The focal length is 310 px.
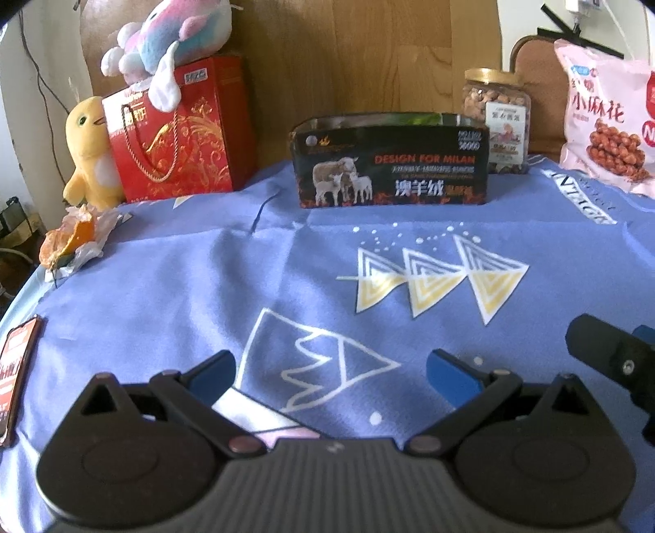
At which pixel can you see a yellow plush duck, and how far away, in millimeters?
(90,156), 341 millimeters

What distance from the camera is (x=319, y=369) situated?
0.162m

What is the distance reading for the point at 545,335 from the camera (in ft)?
0.520

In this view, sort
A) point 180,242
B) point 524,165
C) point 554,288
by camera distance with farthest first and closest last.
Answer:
point 524,165, point 180,242, point 554,288

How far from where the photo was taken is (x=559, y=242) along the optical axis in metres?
0.224

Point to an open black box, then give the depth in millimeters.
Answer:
[391,164], 280 millimeters

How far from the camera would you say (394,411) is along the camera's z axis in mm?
138

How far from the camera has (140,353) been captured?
18.0cm

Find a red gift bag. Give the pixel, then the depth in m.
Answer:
[180,131], 0.338 m

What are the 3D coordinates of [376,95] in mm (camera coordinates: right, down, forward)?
(63, -292, 414)

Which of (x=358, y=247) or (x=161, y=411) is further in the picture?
(x=358, y=247)

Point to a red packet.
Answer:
[16,369]

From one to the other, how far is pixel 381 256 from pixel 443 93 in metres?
0.352

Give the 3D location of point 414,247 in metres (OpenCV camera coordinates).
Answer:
(0.064, -0.027, 0.240)

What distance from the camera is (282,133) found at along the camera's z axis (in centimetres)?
45.7

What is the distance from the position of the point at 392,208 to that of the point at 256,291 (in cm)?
16.1

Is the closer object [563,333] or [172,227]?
[563,333]

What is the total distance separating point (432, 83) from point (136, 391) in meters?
0.516

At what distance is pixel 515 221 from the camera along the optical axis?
25.4 cm

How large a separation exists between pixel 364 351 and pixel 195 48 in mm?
401

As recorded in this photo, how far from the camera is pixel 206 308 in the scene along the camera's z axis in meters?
0.207
